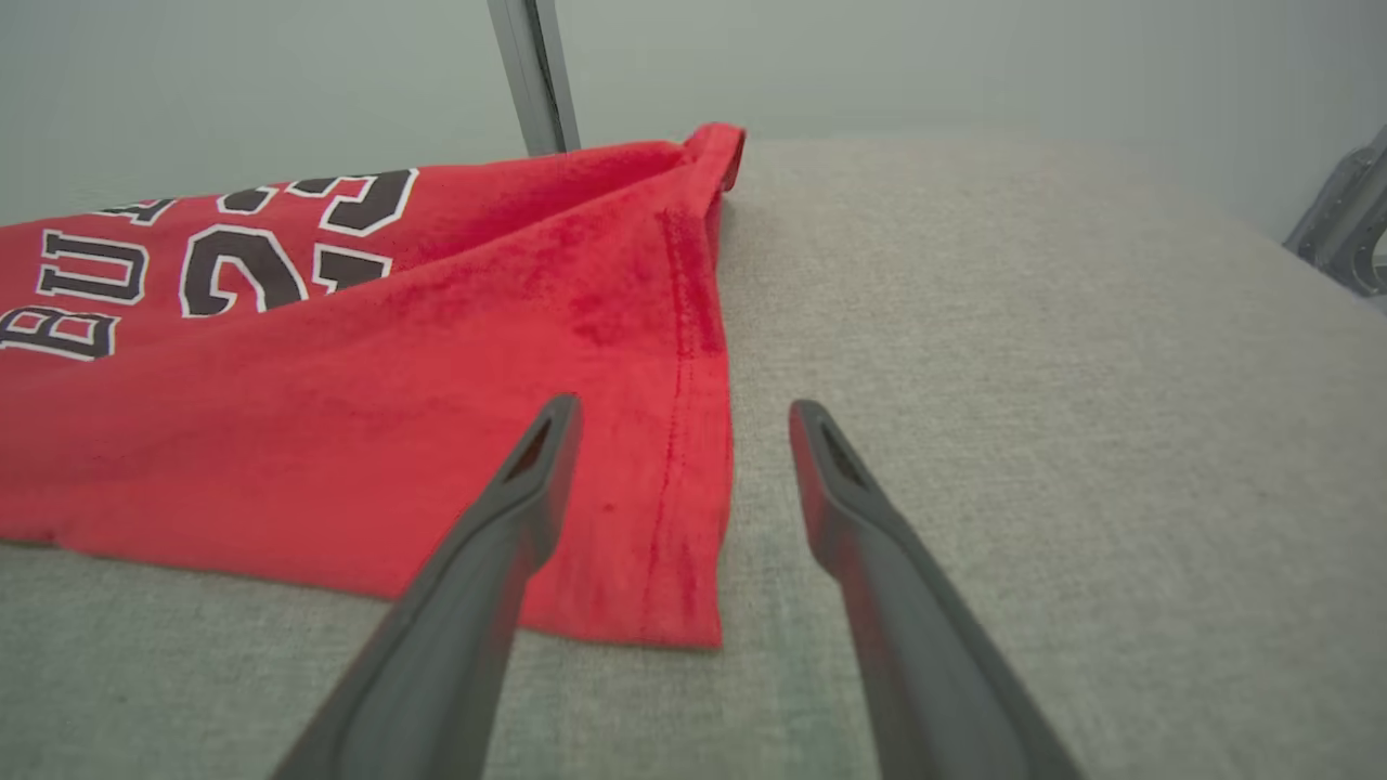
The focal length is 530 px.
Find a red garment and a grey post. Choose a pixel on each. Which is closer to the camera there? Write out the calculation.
Red garment: pixel (358, 433), depth ≈ 15.6 cm
Grey post: pixel (531, 76), depth ≈ 56.4 cm
Depths: 15.6 < 56.4
Closer to the camera: red garment
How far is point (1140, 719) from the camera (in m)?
0.102
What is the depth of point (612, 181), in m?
0.216
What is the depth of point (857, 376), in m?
0.171
